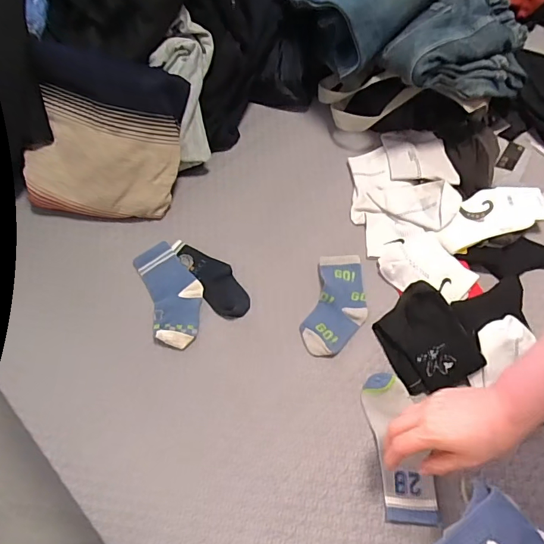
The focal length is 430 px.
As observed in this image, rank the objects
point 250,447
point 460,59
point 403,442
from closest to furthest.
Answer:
point 403,442, point 250,447, point 460,59

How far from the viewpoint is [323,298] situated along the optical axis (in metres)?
0.632

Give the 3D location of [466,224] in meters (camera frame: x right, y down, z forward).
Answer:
(0.296, -0.073, 0.647)

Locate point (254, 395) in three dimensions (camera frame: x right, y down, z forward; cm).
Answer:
(-2.4, 16.7, 57.7)

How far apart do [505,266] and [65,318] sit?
69.0cm

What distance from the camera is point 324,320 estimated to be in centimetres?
61.7

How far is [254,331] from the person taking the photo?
2.050 ft

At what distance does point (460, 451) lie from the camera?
406 mm

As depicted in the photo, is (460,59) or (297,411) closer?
(297,411)

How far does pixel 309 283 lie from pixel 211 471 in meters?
0.297

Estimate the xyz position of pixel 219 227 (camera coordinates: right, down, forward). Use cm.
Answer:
(-8.6, -7.5, 70.6)

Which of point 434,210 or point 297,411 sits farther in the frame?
point 434,210

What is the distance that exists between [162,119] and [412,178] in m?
0.422

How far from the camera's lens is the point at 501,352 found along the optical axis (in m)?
0.565

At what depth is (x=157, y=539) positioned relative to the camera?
0.494 m

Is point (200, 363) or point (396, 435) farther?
point (200, 363)

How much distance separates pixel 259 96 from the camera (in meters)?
0.821

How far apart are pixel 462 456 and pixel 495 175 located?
509 millimetres

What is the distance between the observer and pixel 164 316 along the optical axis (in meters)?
0.617

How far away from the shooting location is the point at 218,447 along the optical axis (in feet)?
1.792

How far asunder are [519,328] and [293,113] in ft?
1.814

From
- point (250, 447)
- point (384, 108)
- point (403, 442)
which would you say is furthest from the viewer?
point (384, 108)

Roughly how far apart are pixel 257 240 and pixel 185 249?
117 millimetres
